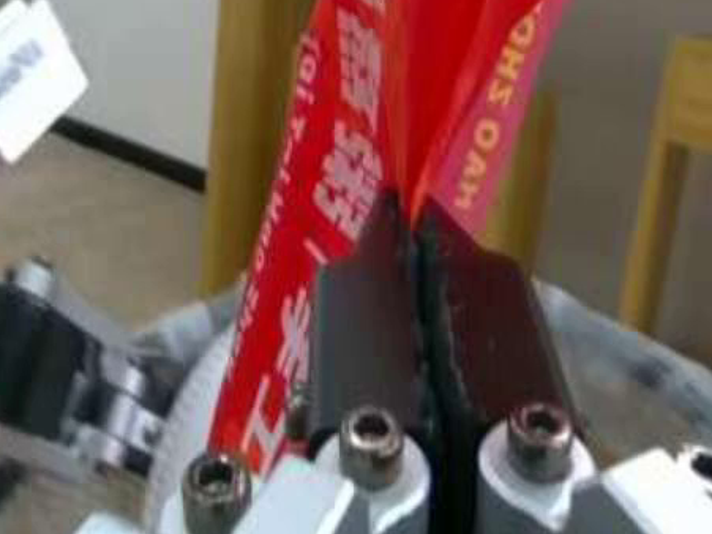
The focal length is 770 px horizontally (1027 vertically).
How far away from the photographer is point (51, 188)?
6.393 ft

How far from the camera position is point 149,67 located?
84.49 inches

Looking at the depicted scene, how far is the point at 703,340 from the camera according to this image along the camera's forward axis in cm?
141.1

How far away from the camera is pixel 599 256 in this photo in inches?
57.85

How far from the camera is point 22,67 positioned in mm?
209

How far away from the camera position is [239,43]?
1.328 metres

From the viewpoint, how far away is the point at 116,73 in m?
2.217

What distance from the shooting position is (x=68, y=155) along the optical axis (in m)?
2.215

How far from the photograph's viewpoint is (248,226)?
136.9 centimetres
